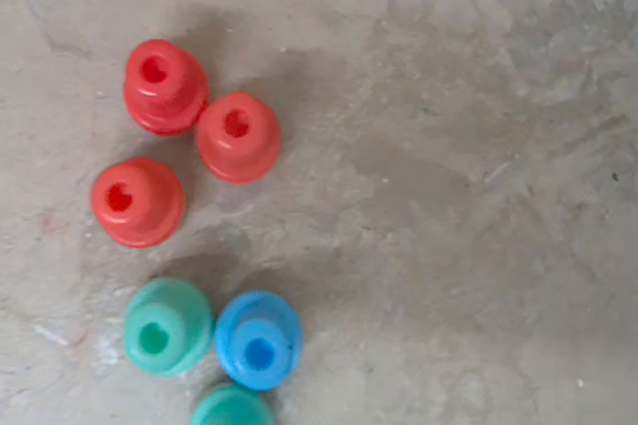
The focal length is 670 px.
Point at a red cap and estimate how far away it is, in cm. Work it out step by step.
Pixel: (239, 130)
Opposite edges: (219, 178), (258, 100)
Span in pixels = sqrt((258 - 219)^2 + (178 - 100)^2) = 87 px
Actual span ≈ 2.4 cm
Distance from the camera = focal length * actual span / span in pixels = 670 * 2.4 / 87 = 18.5 cm
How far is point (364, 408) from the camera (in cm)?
20.4
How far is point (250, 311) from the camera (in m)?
0.19
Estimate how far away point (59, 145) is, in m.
0.22
